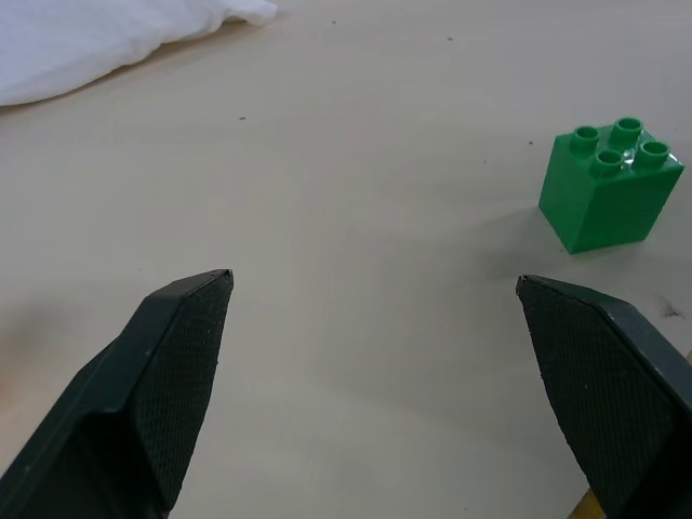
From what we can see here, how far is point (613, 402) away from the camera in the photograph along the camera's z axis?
6.8 cm

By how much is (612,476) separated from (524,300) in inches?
1.67

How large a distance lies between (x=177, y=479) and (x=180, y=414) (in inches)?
0.43

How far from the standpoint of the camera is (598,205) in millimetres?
162

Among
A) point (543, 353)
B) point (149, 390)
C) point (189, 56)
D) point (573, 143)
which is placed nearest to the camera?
point (149, 390)

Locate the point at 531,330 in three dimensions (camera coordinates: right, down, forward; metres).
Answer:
(0.043, 0.016, 0.098)

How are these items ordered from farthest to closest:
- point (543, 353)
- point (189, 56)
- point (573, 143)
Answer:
1. point (189, 56)
2. point (573, 143)
3. point (543, 353)

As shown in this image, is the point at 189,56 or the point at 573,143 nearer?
the point at 573,143

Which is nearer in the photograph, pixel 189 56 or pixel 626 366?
pixel 626 366

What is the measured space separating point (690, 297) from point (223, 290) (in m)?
0.167

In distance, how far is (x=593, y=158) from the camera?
0.520ft

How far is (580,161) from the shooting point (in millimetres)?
165

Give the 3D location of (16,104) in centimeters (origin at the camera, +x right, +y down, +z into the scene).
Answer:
(-30.7, -14.6, 39.3)

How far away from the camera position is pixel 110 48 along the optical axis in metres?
0.367

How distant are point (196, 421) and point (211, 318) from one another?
20 millimetres

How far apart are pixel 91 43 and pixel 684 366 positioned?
45.8 centimetres

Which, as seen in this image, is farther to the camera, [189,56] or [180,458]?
[189,56]

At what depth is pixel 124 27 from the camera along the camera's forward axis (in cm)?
37.3

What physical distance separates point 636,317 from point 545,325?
0.79 inches

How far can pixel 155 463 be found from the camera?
63mm

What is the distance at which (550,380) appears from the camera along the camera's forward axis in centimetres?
8.6

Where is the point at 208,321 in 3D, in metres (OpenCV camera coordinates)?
(-0.028, 0.012, 0.085)

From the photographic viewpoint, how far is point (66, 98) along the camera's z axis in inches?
15.19
